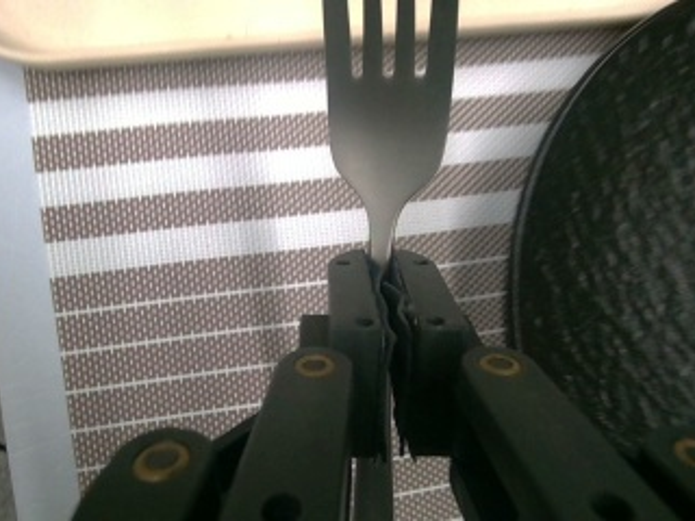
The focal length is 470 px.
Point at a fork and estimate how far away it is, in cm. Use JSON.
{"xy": [385, 109], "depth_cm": 9.2}
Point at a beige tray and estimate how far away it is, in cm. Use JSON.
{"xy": [44, 33], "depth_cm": 14.8}
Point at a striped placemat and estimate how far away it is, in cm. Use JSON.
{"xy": [200, 211], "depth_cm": 15.5}
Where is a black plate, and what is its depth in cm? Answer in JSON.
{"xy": [654, 287], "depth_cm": 16.3}
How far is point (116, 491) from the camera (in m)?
0.051
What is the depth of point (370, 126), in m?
0.092
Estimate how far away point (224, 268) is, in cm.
15.7
